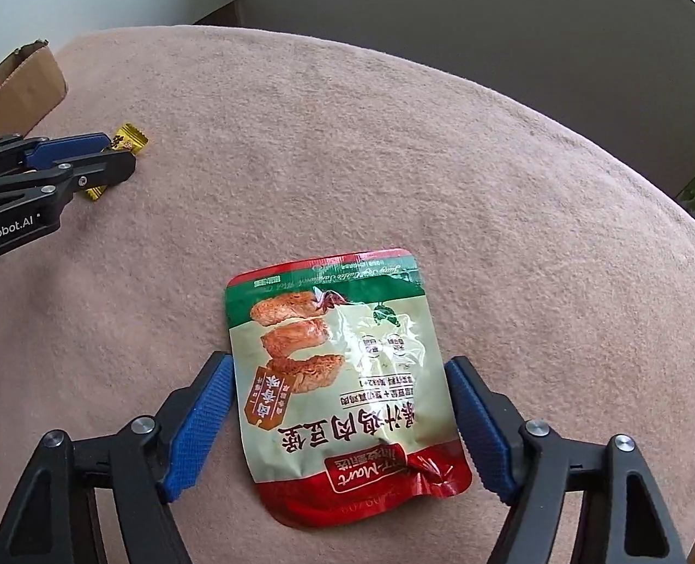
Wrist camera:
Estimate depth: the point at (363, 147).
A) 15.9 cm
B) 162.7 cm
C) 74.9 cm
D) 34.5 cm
A

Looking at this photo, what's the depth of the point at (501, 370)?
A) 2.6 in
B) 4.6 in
B

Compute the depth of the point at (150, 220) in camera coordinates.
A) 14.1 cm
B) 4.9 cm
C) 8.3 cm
A

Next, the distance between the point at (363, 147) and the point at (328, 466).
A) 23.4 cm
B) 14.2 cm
B

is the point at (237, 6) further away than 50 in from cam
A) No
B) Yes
A

